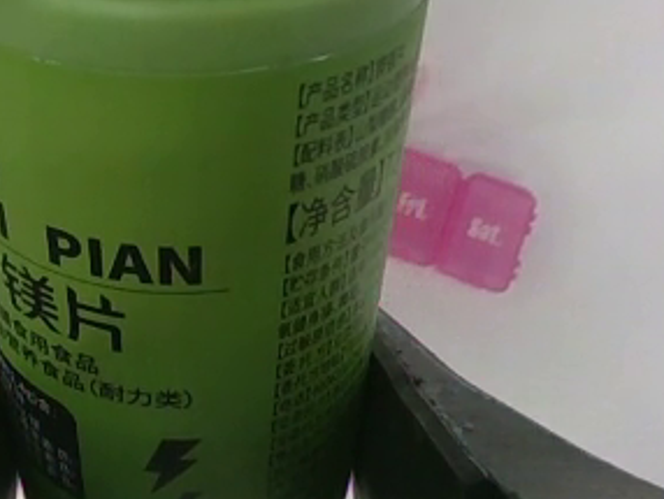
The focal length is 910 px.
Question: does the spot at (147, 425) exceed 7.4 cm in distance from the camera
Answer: yes

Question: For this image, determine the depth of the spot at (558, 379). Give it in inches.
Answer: Looks like 14.4 in.

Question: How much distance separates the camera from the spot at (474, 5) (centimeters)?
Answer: 36.6 cm from the camera.

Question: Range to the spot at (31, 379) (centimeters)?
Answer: I'd estimate 9.9 cm.

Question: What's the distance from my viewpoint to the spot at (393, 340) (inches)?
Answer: Depth: 4.9 in.

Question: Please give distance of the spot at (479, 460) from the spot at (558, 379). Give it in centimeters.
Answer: They're about 28.8 cm apart.

